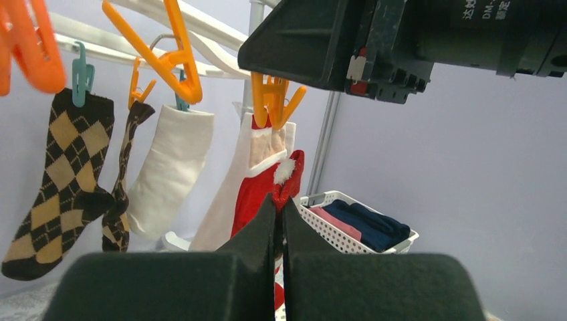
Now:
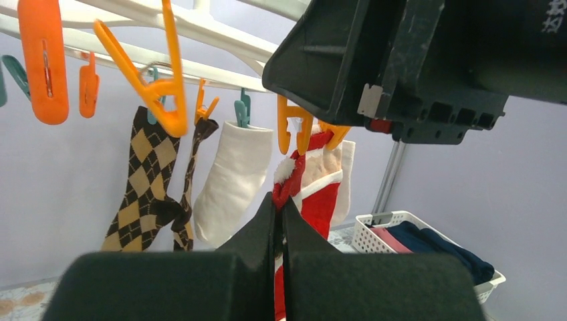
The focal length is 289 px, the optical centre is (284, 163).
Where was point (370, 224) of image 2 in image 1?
[307, 205]
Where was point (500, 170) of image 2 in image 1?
[408, 145]
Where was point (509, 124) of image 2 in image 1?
[412, 105]
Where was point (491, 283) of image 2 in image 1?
[408, 240]
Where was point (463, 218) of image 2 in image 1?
[383, 189]
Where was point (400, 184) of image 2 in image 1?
[328, 167]
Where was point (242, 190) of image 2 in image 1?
[182, 175]
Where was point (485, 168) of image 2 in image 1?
[397, 144]
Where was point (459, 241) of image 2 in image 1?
[380, 208]
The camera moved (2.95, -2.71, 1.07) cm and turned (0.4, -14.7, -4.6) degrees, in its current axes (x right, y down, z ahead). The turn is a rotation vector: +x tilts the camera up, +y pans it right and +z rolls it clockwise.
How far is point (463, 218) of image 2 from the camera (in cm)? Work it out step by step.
Same point in image 1: (383, 189)
Lens distortion: small
Without the rotation = (383, 189) rotated by (-0.4, 14.7, 4.6) degrees = (473, 207)
Shift in y = 207 - 218 = -11 px
Pixels from centre = 207 - 163 = 44 px
Depth = (focal length × move down - pixels from centre × move ahead) / shift = (289 × (-2.71) - 44 × 1.07) / (-11) = (-783.19 - 47.08) / (-11) = -830.27 / (-11) = 75.5 cm
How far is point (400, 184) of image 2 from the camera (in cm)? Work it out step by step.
Same point in image 1: (328, 167)
Lens distortion: small
Without the rotation = (328, 167) rotated by (-0.4, 14.7, 4.6) degrees = (408, 176)
Shift in x = 408 - 400 = 8 px, too small to triangulate
Depth ≈ 91.2 cm
